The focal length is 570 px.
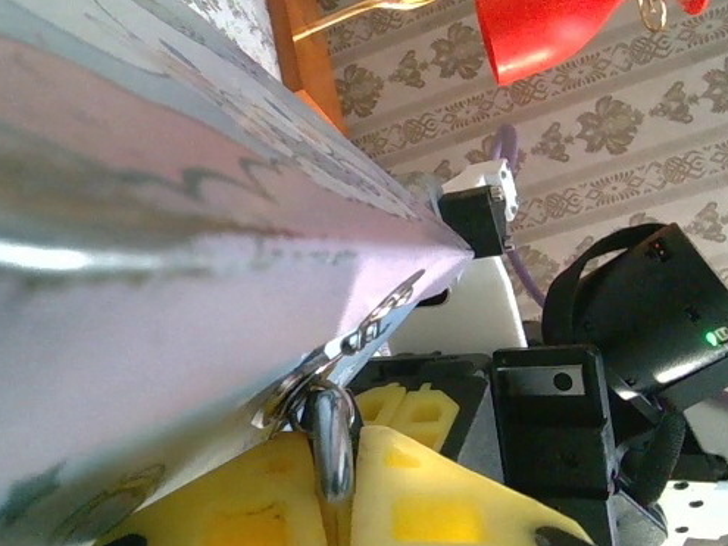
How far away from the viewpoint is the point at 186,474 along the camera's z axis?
8.1cm

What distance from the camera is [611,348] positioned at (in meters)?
0.242

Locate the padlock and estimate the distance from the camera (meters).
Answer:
(328, 436), 0.076 meters

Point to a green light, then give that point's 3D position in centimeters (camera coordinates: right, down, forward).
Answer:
(714, 336), at (13.5, 2.4, 22.8)

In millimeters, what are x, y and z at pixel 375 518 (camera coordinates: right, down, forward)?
(1, 28, 67)

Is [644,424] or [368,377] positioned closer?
[368,377]

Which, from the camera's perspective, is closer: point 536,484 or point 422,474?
point 422,474

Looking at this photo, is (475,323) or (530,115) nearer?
(475,323)

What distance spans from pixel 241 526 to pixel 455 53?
27.65 inches

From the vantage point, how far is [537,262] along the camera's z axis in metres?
0.715

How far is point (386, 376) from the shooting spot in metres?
0.200

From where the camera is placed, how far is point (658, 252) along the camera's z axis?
0.789ft

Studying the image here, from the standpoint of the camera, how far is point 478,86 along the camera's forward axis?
693 millimetres

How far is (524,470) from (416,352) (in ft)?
0.178

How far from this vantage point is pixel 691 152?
26.03 inches

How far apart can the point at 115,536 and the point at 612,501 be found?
17.0 cm

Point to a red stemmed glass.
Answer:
(572, 19)

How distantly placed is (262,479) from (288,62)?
483mm

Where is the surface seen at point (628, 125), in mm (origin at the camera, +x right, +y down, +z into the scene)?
(303, -169, 669)

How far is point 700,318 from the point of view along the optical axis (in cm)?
22.8
